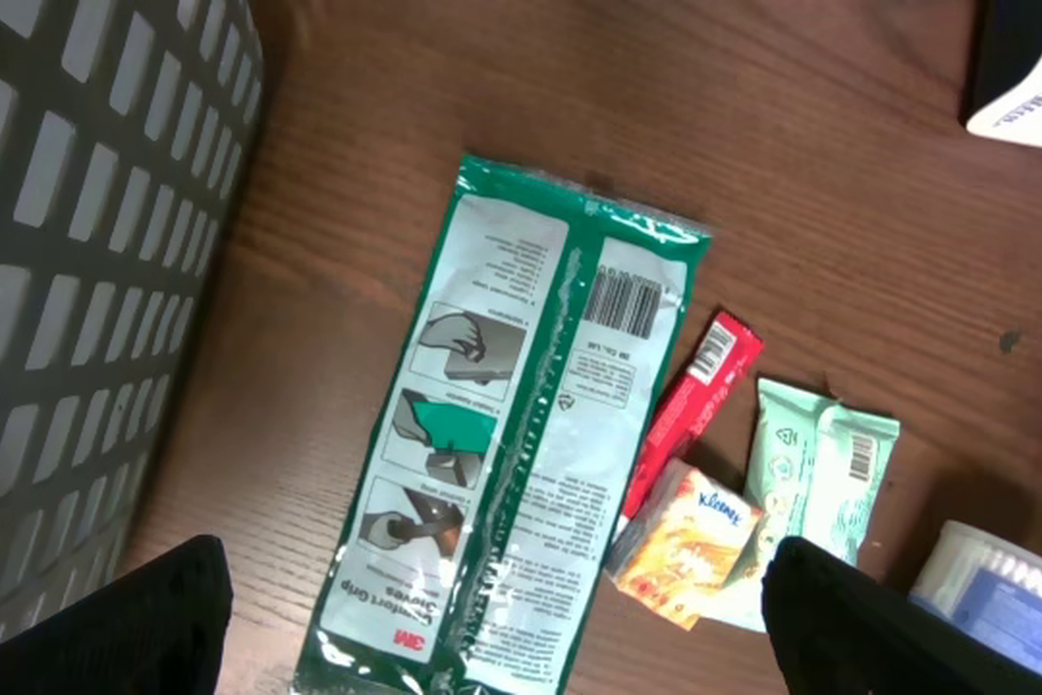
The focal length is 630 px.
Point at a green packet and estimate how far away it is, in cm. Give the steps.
Position in the image: (454, 601)
Endpoints: (379, 420), (621, 499)
Size in pixels = sqrt((621 - 379)**2 + (499 - 420)**2) = 255 px
Physical size ~ 13.1 cm
Distance from the camera = focal length * physical size / size in pixels = 630 * 13.1 / 255 = 32.4 cm
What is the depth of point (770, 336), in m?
0.35
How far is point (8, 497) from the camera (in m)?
0.17
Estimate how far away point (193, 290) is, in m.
0.29
